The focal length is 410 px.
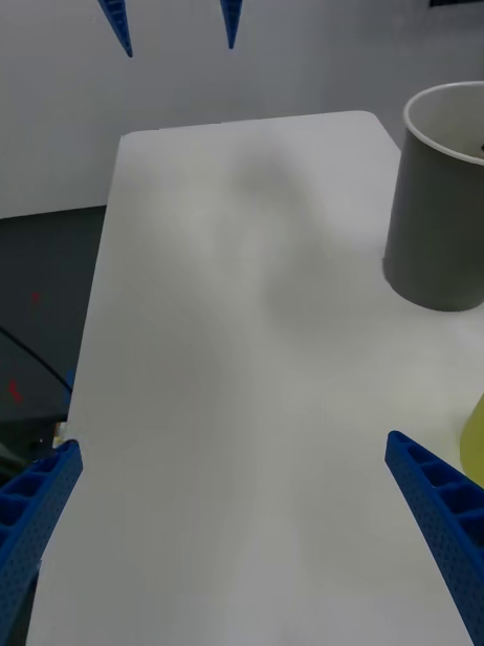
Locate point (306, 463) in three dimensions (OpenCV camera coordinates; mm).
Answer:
(70, 152, 445)

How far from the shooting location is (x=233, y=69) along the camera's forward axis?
161.6 cm

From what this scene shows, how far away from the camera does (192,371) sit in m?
0.524

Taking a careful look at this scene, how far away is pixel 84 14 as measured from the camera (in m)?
1.425

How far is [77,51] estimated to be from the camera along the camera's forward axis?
1.503 metres

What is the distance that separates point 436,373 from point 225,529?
0.312m

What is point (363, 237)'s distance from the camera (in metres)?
0.686

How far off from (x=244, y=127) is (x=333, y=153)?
0.230 meters

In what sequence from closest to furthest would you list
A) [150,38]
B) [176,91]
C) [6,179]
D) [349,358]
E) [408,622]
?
[408,622]
[349,358]
[150,38]
[176,91]
[6,179]

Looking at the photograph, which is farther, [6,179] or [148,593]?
[6,179]

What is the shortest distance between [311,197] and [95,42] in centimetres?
126.0

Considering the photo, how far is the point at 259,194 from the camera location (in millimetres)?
780

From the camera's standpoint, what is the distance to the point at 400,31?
1.587m

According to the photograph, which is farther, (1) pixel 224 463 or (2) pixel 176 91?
(2) pixel 176 91

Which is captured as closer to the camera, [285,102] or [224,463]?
[224,463]

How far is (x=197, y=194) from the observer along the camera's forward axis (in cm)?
78.6

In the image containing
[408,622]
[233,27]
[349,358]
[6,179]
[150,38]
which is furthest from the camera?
[6,179]

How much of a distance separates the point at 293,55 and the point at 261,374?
1.560m

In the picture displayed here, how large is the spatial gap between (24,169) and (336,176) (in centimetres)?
157.2

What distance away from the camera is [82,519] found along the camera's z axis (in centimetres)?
40.6

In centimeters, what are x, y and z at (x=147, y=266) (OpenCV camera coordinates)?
(-15.0, -8.9, 65.3)

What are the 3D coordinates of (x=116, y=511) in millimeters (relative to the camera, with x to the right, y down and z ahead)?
(-127, 191, 412)

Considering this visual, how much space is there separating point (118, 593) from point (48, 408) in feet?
3.658
